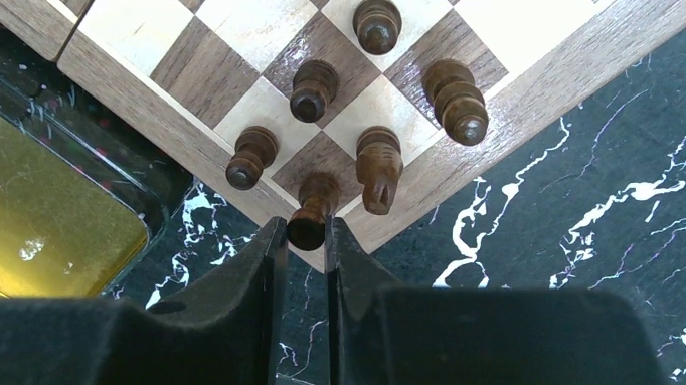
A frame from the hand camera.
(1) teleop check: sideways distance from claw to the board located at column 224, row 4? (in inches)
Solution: left by 1.0 inches
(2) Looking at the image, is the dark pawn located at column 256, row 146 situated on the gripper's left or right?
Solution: left
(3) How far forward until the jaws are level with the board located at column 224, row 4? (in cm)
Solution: 5.4 centimetres
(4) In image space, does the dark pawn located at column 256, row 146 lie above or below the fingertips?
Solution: above
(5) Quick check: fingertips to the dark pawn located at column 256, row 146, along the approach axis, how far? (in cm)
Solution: 2.8 centimetres
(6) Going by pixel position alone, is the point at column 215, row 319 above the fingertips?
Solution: no
